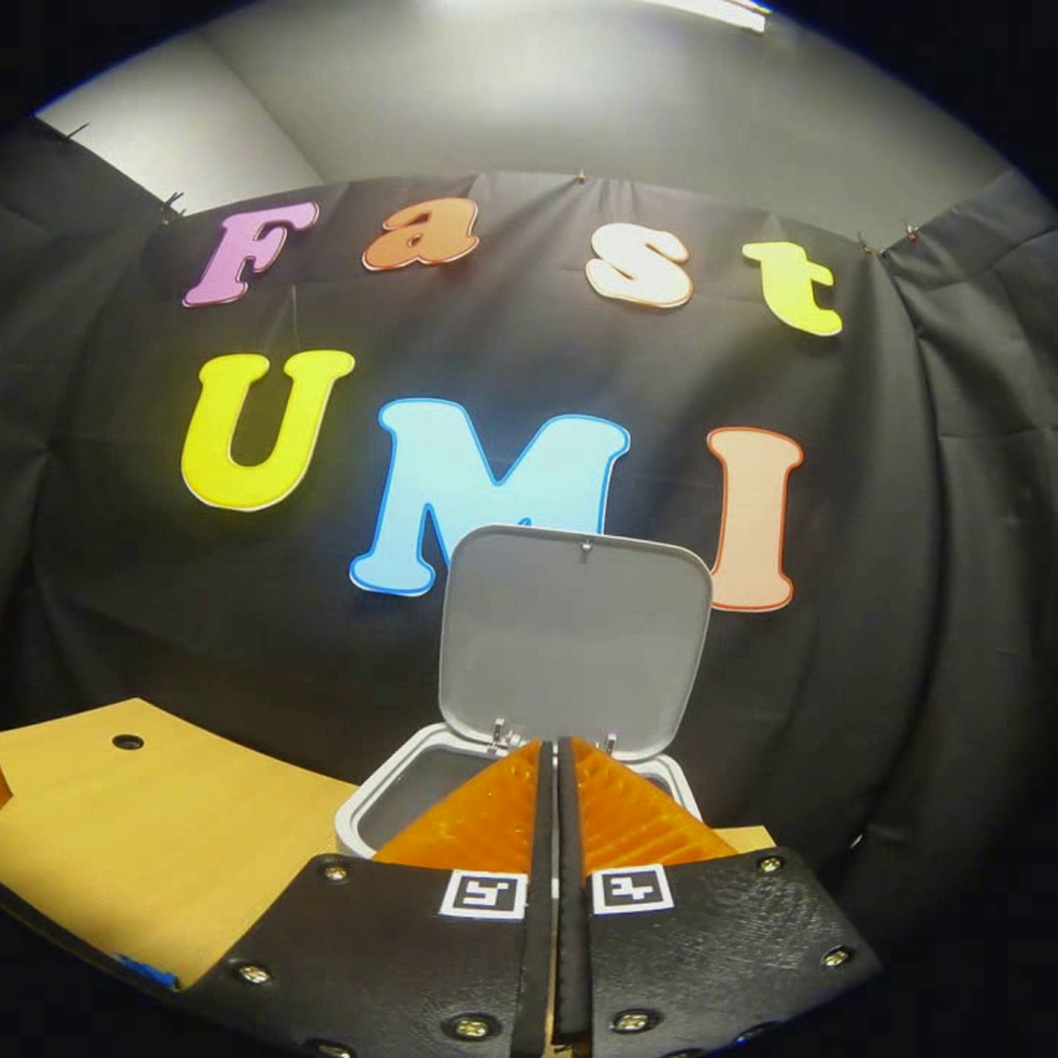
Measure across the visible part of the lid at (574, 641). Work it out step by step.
True size ≈ 18.8 cm
Opposite edges: (443, 624), (698, 659)
Size in pixels = sqrt((698 - 443)^2 + (659 - 624)^2) = 257 px
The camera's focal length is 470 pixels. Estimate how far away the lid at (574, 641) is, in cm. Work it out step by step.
Distance = focal length * true size / size in pixels = 470 * 18.8 / 257 = 34.4 cm
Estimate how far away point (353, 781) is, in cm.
54.5
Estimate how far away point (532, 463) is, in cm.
58.5
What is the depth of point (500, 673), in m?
0.328
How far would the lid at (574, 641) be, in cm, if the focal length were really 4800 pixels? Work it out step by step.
Distance = focal length * true size / size in pixels = 4800 * 18.8 / 257 = 351.1 cm
